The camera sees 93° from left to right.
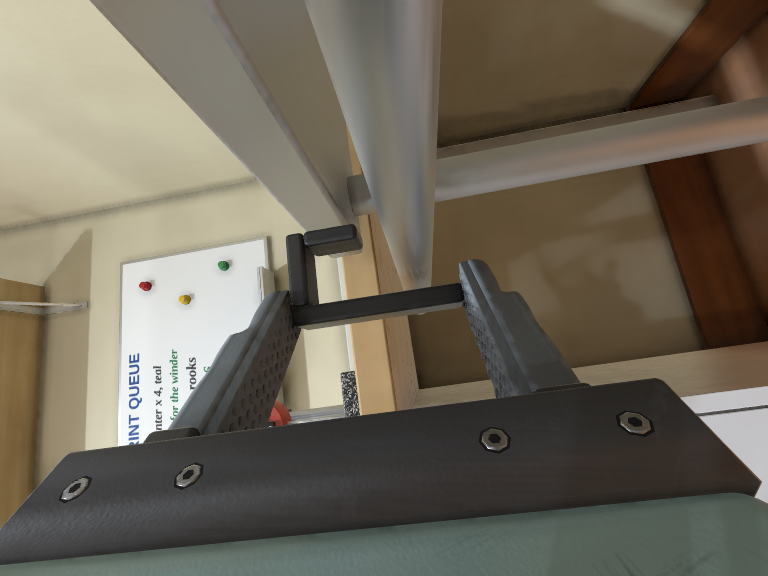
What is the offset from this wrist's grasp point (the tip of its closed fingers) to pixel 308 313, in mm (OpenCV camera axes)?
(-27, 7, -7)

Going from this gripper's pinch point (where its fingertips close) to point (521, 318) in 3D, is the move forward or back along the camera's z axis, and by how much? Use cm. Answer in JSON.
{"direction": "back", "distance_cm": 4.9}

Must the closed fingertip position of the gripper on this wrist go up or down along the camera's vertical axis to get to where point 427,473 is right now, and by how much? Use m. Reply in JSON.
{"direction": "down", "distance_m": 0.024}

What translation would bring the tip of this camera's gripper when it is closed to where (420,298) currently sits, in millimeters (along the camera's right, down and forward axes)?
(17, 1, -11)

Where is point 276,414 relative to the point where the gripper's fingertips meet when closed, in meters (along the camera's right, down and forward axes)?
(-0.134, 0.158, 0.312)

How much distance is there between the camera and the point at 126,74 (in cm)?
69.0

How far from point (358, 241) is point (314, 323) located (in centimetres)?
4.0

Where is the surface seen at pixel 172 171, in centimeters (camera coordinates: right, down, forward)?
(-58.4, -32.2, 100.5)

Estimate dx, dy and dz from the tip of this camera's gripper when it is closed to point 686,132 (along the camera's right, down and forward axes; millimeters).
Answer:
(217, -113, 104)

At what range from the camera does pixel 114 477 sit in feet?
0.207

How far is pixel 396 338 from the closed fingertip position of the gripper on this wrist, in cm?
31.0

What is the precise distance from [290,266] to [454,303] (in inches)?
2.70

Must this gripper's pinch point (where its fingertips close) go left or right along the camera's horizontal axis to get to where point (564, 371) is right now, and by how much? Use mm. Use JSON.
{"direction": "right", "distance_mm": 44}

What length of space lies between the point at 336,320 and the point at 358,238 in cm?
3.7

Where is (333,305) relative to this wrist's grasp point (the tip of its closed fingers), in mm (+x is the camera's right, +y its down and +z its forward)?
(-17, 3, -7)

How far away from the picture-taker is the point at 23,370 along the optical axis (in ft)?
3.339

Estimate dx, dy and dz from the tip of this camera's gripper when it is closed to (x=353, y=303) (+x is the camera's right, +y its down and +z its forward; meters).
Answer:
(-0.009, 0.003, -0.008)

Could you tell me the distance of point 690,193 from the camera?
927 millimetres

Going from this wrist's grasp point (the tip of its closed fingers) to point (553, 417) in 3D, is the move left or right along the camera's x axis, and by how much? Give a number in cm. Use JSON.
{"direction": "right", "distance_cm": 3.0}

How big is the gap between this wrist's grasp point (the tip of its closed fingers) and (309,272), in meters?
0.031
